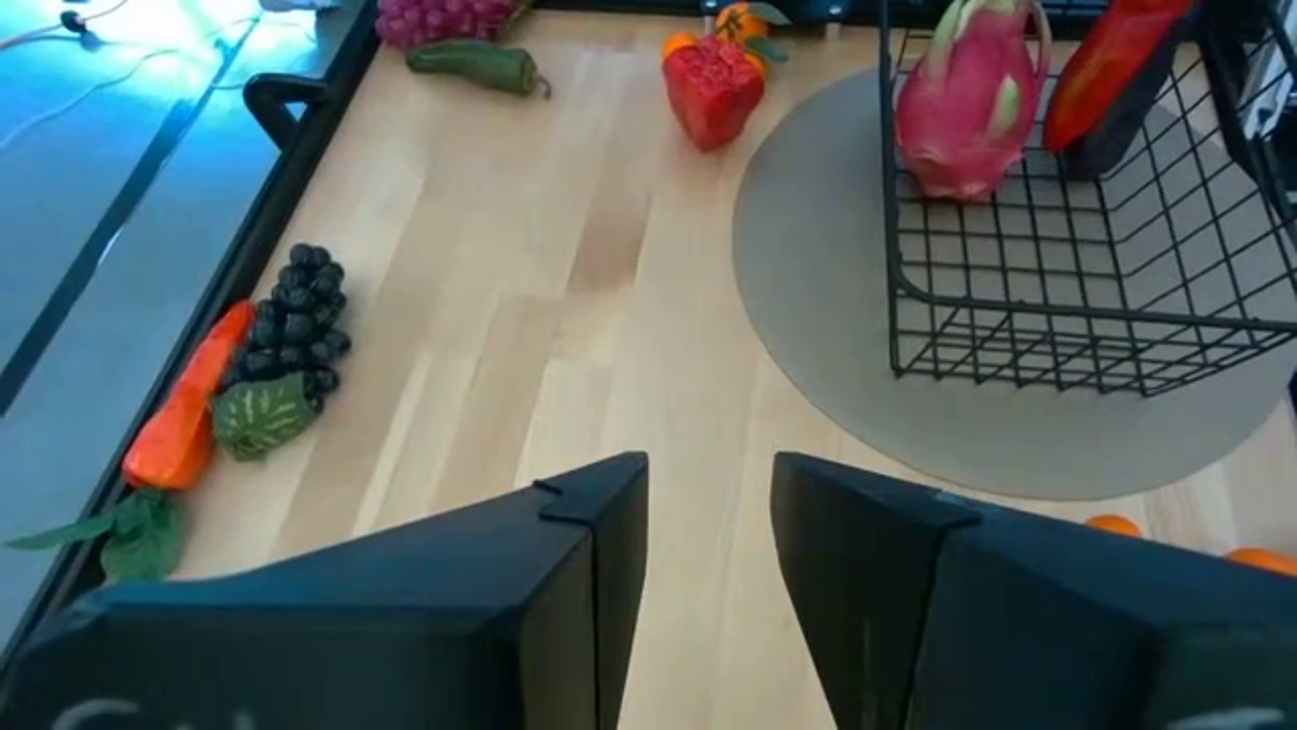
**Question:** Which direction should a lid resting on the pink dragon fruit @ [975, 84] be shifted in the image to cover the red pepper @ [714, 78] instead, left or right?
**Answer:** Left

**Question:** Going left to right through the image, is the pink dragon fruit @ [975, 84] the first of the red pepper @ [714, 78] and the pink dragon fruit @ [975, 84] you would count?
**Answer:** No

